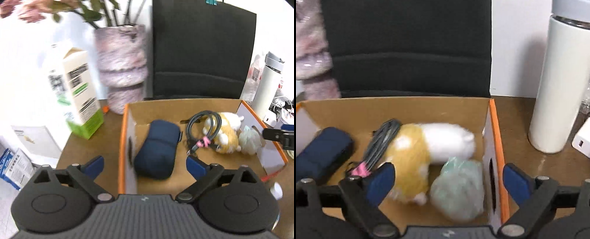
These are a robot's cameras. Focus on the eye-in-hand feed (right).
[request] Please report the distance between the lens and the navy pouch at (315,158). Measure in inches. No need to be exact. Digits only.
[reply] 11
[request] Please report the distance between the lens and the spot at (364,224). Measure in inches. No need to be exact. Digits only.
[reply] 2
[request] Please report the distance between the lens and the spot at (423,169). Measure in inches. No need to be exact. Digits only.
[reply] 10
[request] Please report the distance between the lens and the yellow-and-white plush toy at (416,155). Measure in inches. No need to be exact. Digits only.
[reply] 10
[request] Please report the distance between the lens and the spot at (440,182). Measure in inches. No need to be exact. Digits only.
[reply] 9
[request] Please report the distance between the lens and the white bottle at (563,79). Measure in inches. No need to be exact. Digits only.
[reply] 9
